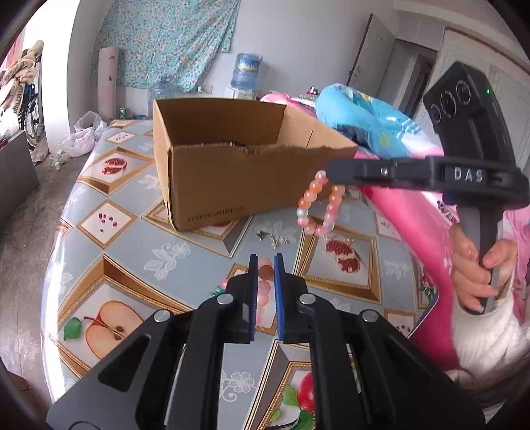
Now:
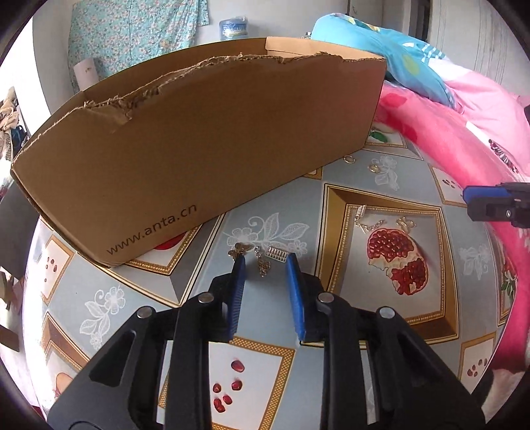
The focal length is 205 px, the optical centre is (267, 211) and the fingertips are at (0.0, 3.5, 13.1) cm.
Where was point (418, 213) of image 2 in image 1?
[359, 237]
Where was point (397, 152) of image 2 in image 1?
[353, 202]
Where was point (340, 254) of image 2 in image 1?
[312, 246]
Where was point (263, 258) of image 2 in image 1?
[274, 239]
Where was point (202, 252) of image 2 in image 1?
[242, 232]
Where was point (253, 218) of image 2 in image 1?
[268, 220]
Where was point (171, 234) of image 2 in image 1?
[222, 219]
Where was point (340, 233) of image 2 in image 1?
[312, 236]
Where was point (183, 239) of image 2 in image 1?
[230, 223]
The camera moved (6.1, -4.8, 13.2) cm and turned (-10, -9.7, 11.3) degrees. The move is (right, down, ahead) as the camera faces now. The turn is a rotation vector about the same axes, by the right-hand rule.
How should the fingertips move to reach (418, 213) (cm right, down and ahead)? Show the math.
Match in image 1: (359, 237)
Lens distortion: large, but it has little effect on this depth
Corrected for the turn = (359, 237) rotated by (10, 9.7, -11.3) degrees = (405, 178)
Shift in y = 178 - 213 = -35 px
Pixels from centre = 178 - 211 = -33 px
Depth = (focal length · move down - pixels from centre · move ahead) / shift = (205 · (-4.8) - (-33) · 13.2) / (-35) = (-984 - (-435.6)) / (-35) = -548.4 / (-35) = 15.7 cm
Right of the camera ≈ 14.5 cm
Down from the camera ≈ 0.3 cm
From the fingertips = (right, down, depth) - fingertips = (14.5, 0.3, 15.7) - (0.0, 3.5, 13.1) = (14.5, -3.2, 2.6) cm
Between the fingers? no
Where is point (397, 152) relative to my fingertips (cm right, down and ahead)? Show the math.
Match in image 1: (353, 202)
Lens distortion: too large to triangulate
Depth ≈ 21.8 cm
Right of the camera ≈ 16.8 cm
Down from the camera ≈ -7.5 cm
From the fingertips = (right, down, depth) - fingertips = (16.8, -7.5, 21.8) - (0.0, 3.5, 13.1) = (16.8, -11.0, 8.7) cm
Between the fingers? no
